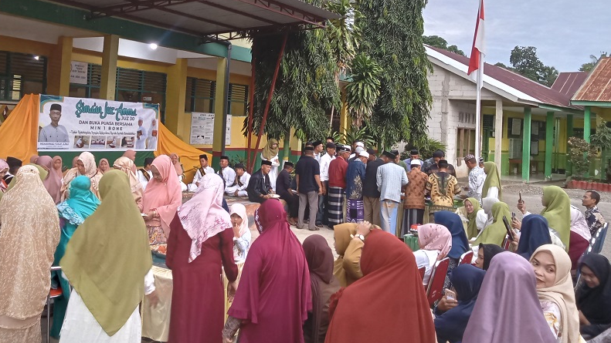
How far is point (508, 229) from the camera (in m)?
3.994
